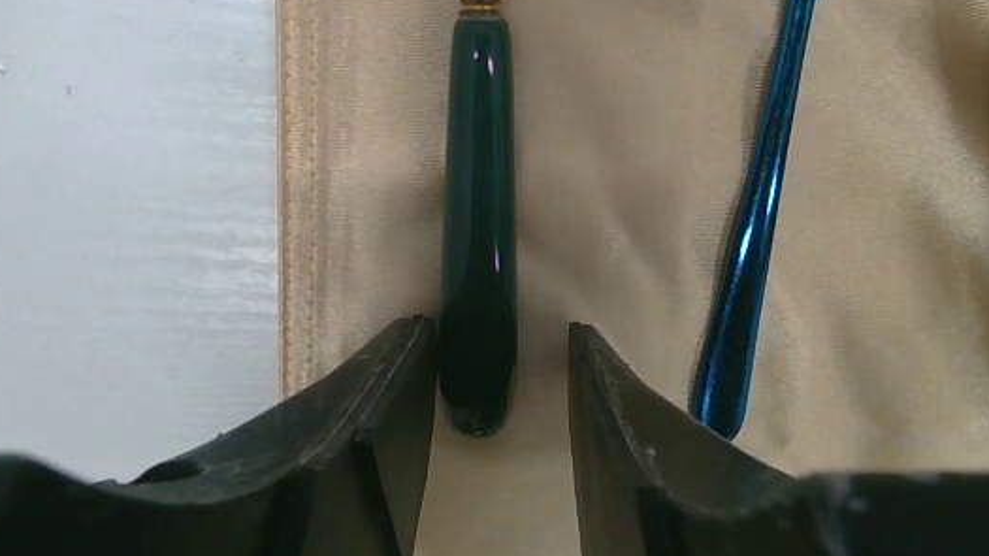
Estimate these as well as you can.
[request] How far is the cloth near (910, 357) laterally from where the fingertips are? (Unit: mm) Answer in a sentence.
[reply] Compared with the fingertips, the cloth near (910, 357) sits off to the side by 87 millimetres right.
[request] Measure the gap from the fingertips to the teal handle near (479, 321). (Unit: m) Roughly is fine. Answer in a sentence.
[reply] The gap from the gripper tips to the teal handle near (479, 321) is around 0.01 metres.
